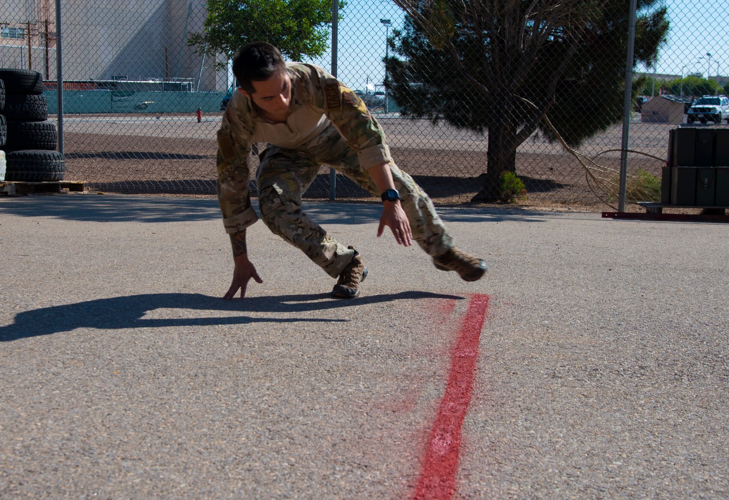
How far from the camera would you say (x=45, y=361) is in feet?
9.66

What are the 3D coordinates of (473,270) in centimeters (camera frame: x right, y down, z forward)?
(57, 11, 396)

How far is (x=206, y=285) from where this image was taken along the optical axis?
438 cm

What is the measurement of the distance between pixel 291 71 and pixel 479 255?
257cm

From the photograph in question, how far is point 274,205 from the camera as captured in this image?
3.89 metres

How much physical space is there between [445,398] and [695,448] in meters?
0.81

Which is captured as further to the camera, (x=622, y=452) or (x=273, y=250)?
(x=273, y=250)

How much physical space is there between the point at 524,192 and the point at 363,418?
28.3 feet

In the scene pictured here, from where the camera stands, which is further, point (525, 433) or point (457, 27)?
point (457, 27)

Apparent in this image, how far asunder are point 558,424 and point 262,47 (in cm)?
197

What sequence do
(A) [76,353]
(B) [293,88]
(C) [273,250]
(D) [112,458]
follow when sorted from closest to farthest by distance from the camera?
(D) [112,458]
(A) [76,353]
(B) [293,88]
(C) [273,250]

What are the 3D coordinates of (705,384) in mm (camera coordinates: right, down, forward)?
(1302, 513, 2832)

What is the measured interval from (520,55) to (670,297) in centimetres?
687

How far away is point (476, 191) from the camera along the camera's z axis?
11.8m

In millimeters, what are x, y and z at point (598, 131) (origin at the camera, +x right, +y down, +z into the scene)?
(3757, -1900, 12038)

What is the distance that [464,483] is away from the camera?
78.6 inches

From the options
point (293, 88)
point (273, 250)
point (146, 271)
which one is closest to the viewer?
point (293, 88)

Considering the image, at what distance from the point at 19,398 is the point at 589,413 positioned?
1.91 metres

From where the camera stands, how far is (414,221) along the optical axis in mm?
3799

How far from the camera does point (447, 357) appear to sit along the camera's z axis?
121 inches

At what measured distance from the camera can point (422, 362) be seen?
9.87ft

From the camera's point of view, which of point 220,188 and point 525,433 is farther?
point 220,188

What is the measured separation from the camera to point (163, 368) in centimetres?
288
